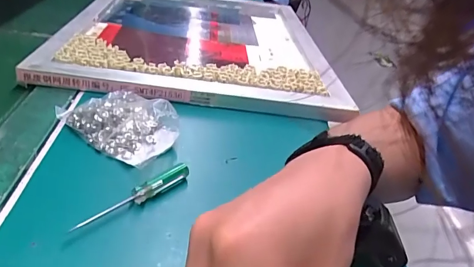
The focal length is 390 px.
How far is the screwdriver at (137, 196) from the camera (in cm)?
31.6
